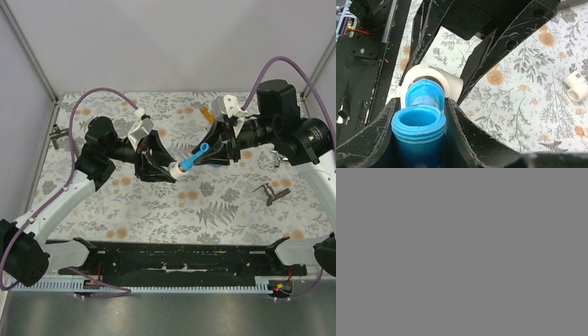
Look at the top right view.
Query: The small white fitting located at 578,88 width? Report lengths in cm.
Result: 4.7 cm
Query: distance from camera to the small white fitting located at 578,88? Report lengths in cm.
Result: 57.5 cm
